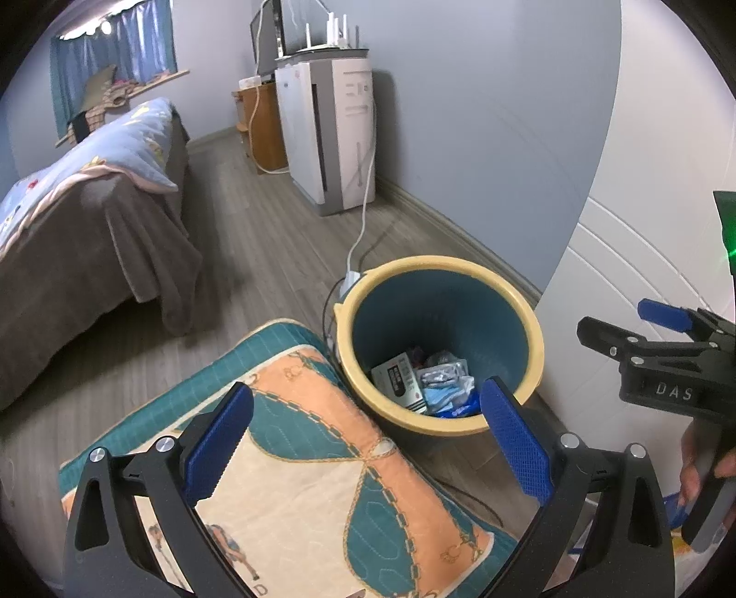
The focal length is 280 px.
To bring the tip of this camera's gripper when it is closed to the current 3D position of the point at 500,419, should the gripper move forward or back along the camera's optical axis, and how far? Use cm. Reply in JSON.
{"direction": "back", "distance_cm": 4.3}

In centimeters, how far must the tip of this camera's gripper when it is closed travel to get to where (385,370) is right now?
35.8

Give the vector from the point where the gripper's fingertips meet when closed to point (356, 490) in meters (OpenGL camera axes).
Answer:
(-0.011, -0.145, -0.100)

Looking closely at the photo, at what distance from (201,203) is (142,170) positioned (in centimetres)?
80.9

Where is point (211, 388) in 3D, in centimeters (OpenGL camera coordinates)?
(-19.2, -10.5, -29.8)

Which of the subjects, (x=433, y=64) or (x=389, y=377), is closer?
(x=389, y=377)

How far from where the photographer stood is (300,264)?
826 mm

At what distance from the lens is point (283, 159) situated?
4.451 feet

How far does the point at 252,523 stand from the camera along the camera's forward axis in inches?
8.14

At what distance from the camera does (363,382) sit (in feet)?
0.933

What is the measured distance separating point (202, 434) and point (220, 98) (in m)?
3.264

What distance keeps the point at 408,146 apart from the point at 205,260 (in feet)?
2.595

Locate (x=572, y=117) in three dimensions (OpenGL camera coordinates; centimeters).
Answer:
(38.6, 35.3, -34.1)

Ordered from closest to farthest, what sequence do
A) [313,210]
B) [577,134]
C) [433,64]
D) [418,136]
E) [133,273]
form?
1. [577,134]
2. [133,273]
3. [433,64]
4. [418,136]
5. [313,210]

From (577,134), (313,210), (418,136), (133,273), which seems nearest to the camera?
(577,134)

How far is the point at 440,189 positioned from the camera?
0.797 meters

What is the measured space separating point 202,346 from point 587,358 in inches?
33.11

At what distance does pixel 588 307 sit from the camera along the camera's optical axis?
0.345 metres

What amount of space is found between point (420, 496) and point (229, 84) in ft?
10.937

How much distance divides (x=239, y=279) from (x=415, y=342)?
0.568 m

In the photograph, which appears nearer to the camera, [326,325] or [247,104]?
[326,325]

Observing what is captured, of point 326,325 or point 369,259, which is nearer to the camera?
point 326,325

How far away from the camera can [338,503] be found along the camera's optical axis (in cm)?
22.2

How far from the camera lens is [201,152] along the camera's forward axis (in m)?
1.965

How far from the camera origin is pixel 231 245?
915 millimetres

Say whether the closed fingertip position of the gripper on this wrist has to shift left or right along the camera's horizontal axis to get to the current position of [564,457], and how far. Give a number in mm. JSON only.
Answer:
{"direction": "right", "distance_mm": 54}

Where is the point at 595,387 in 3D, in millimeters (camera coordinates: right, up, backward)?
(400, -147, -363)
